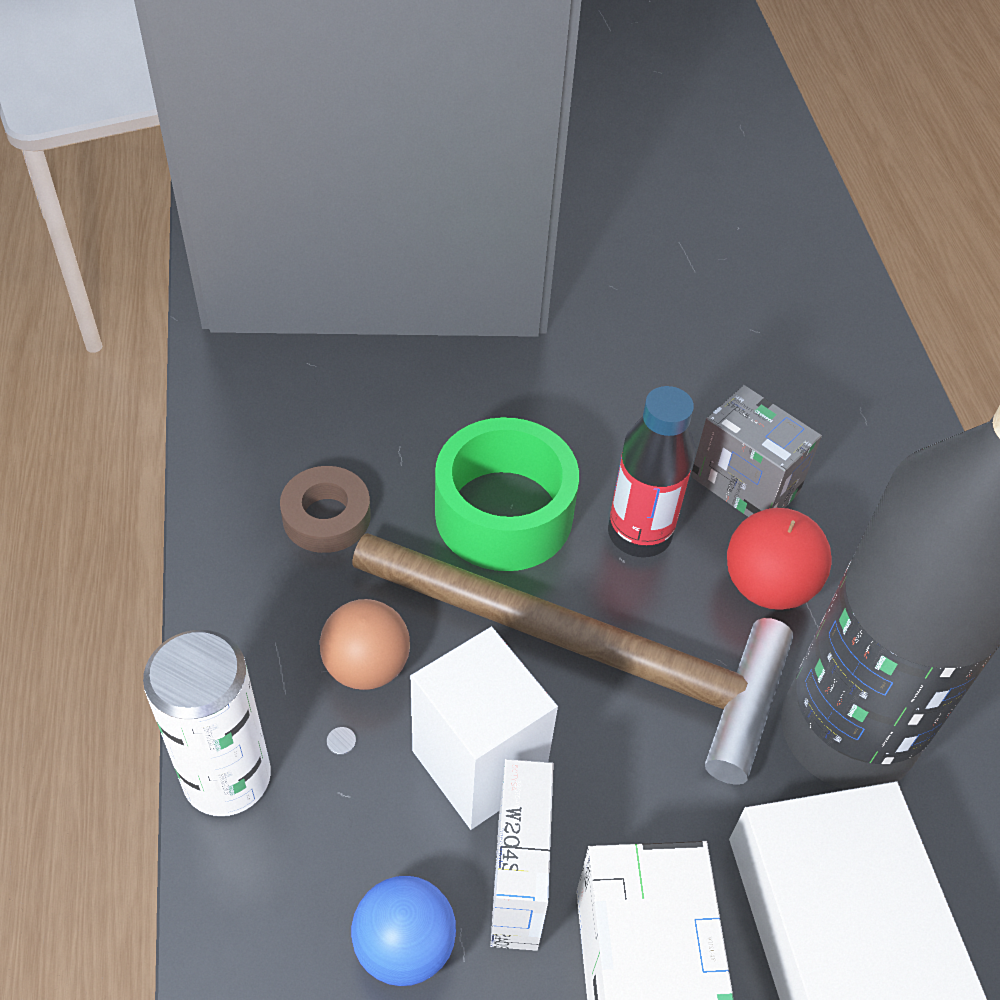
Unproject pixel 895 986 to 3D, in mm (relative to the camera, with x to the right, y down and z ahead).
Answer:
(207, 255, 647)

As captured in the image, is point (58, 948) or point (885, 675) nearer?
point (885, 675)

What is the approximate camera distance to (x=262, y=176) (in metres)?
0.858

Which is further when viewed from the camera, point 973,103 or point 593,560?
point 973,103

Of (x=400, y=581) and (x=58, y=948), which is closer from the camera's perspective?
(x=400, y=581)

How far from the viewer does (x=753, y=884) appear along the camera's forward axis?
0.707m

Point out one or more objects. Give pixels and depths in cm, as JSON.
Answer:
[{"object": "hammer", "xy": [611, 647], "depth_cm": 79.3}]

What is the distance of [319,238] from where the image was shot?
2.965ft

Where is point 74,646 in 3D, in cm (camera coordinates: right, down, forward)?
(-63.4, 21.8, 183.9)

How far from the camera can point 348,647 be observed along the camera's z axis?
75.3cm

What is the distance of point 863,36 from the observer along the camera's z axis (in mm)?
2912

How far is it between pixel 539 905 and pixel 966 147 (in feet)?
8.071

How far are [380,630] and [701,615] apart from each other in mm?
225

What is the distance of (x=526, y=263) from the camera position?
3.046ft

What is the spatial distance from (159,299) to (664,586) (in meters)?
1.671

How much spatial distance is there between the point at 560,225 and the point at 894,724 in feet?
1.813

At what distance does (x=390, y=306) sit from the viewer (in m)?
0.960

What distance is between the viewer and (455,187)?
87.0 centimetres
